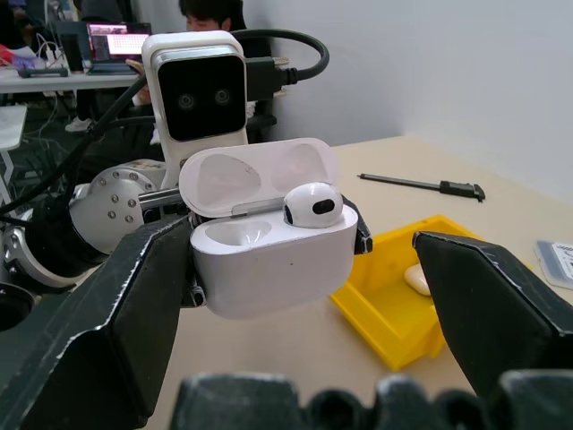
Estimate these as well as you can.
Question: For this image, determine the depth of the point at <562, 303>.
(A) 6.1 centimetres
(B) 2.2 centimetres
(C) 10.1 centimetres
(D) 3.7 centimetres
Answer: (A) 6.1 centimetres

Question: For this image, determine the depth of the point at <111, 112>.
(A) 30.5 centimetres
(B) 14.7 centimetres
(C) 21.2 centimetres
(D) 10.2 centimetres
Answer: (C) 21.2 centimetres

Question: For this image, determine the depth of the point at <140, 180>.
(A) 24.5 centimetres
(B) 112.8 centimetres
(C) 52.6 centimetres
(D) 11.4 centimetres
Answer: (A) 24.5 centimetres

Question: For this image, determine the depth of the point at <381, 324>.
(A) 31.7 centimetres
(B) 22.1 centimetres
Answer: (A) 31.7 centimetres

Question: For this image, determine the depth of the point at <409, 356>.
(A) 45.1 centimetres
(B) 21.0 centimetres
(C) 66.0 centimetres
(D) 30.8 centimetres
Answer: (D) 30.8 centimetres

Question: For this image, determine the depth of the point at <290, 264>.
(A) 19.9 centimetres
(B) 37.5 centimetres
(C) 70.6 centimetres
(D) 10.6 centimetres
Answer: (D) 10.6 centimetres

